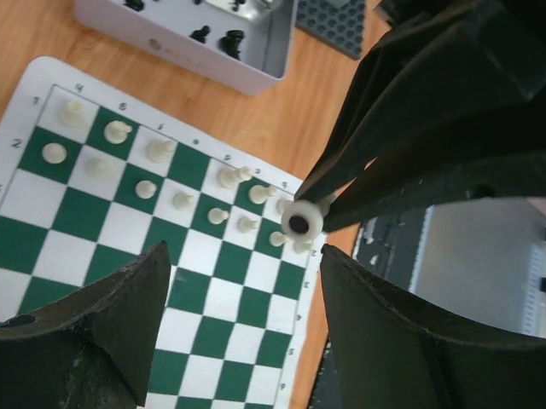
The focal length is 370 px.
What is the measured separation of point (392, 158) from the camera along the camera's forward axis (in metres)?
0.155

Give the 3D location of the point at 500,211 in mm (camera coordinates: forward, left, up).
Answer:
(693, -411, -13)

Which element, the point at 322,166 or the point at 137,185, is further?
the point at 137,185

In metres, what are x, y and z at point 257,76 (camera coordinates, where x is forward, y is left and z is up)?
(0.350, 0.015, 0.121)

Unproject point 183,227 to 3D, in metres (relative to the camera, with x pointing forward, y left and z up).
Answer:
(0.339, 0.083, -0.022)

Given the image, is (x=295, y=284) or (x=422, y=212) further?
(x=422, y=212)

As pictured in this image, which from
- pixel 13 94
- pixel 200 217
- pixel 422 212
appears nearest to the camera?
pixel 13 94

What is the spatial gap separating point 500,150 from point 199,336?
301 mm

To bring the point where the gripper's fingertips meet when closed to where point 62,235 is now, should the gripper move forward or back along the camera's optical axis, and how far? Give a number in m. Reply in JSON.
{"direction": "forward", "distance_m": 0.131}

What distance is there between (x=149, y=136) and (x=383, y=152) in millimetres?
250

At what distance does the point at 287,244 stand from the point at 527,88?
0.334 meters

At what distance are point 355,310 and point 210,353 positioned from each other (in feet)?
0.916

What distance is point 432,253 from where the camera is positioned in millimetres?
563

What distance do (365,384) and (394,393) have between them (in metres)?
0.020

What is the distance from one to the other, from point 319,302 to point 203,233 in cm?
16.8

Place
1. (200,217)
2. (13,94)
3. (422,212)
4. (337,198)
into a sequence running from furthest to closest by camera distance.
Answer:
(422,212)
(200,217)
(13,94)
(337,198)

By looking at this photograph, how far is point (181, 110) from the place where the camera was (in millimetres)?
348

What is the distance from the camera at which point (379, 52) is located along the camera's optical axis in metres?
0.150

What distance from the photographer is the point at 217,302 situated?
353mm

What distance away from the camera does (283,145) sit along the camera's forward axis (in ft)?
1.368

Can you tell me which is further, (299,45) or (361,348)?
(299,45)

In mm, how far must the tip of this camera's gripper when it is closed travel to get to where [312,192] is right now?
41

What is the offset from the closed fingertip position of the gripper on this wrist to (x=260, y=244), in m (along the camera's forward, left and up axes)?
(0.239, 0.002, -0.023)

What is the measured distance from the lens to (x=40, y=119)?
0.908ft

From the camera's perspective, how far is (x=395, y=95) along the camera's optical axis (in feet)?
0.364

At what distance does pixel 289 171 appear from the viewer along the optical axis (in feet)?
1.378

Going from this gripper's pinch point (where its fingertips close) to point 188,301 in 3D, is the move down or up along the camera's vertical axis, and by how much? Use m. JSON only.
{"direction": "down", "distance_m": 0.071}
